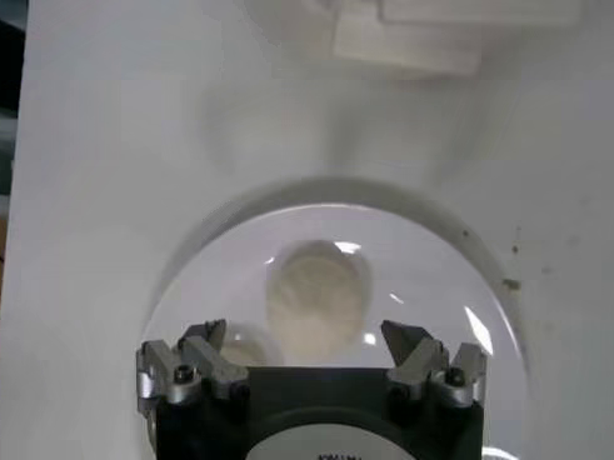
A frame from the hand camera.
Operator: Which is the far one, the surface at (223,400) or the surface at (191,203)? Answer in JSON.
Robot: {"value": "surface at (191,203)"}
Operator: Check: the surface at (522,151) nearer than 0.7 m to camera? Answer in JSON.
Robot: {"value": true}
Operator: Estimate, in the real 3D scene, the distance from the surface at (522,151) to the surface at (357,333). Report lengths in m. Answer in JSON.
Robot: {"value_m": 0.210}
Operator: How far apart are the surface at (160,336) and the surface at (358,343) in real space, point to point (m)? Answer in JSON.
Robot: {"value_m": 0.165}
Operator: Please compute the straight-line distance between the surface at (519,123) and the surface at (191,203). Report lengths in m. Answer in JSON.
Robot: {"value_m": 0.291}
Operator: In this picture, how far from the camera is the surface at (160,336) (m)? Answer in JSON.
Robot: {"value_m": 0.328}
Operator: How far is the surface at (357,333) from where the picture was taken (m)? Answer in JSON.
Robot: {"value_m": 0.349}
